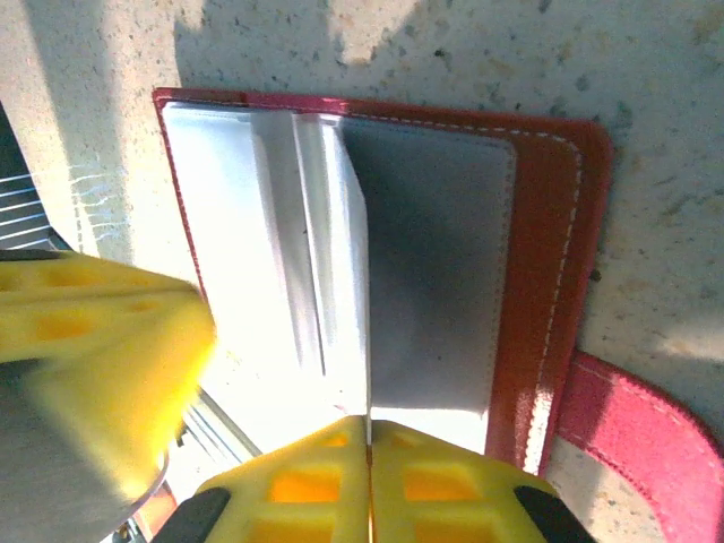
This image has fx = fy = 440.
Q: Camera distance of the point at (87, 329)? [cm] Answer in a sentence.
A: The depth is 8.2 centimeters.
Q: Need the farther of the point at (82, 104) and the point at (404, 41) from the camera. Tell me briefly.
A: Farther: the point at (82, 104)
Q: Please report the distance between the lens and the point at (186, 315). [cm] Tell me briefly.
A: Somewhere near 9.3 centimeters.
